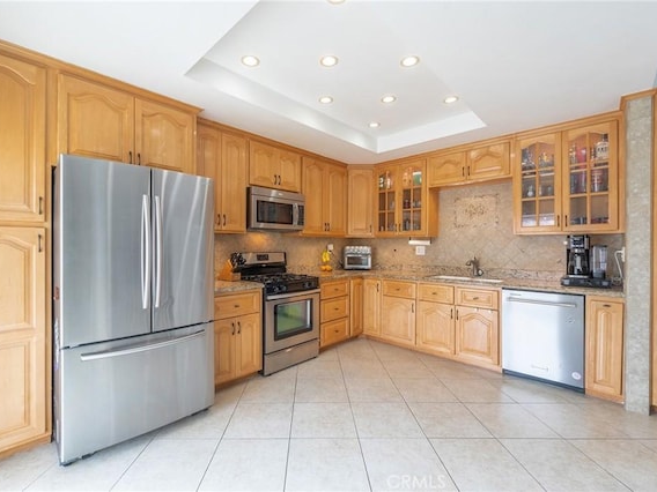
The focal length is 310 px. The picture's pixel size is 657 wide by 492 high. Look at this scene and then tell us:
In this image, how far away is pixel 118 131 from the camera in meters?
2.14

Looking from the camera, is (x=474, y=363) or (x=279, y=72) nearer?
(x=279, y=72)

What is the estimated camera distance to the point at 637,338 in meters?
2.49

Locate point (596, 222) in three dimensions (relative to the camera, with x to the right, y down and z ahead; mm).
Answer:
(2387, -213, 2920)

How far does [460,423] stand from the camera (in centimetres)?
229

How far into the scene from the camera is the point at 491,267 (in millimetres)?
3833

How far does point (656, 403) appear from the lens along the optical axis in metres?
2.45

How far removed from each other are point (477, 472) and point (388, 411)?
0.74 metres

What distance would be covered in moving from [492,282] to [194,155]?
3120 millimetres

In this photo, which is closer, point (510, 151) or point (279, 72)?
point (279, 72)

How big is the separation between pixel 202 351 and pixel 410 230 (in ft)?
9.73

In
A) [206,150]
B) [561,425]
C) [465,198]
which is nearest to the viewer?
[561,425]

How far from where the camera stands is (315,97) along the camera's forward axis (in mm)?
2829

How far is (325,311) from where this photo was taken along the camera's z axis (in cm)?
376

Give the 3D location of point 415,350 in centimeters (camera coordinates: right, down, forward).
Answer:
(104, 125, 382)

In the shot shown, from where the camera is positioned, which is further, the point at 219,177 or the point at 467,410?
the point at 219,177

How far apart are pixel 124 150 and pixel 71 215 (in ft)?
2.26

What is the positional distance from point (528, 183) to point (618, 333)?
5.04ft

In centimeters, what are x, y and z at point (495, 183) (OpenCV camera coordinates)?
(196, -74, 379)

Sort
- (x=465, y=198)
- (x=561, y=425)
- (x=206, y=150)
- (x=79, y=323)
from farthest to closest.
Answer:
(x=465, y=198) → (x=206, y=150) → (x=561, y=425) → (x=79, y=323)

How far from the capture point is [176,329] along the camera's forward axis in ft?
6.93

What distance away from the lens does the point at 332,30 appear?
76.0 inches

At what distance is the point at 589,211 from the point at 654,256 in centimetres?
63
